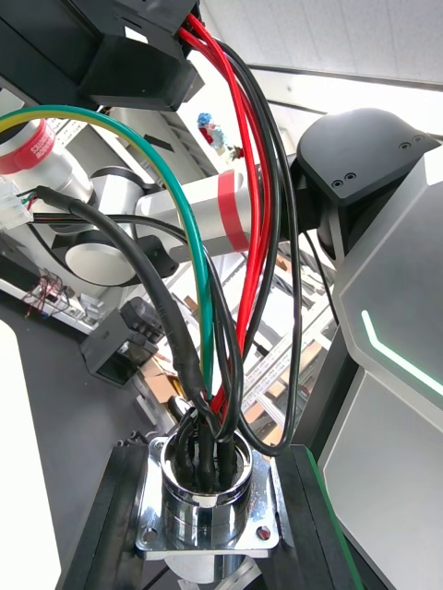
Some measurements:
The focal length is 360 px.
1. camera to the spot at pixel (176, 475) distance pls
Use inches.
3.8 in
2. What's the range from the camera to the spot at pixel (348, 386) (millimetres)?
243 mm
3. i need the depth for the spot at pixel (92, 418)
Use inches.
87.1 in
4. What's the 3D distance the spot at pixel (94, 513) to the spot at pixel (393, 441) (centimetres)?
17.8 cm
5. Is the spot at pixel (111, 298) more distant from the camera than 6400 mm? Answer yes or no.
no
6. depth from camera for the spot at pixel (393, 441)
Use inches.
8.0 in
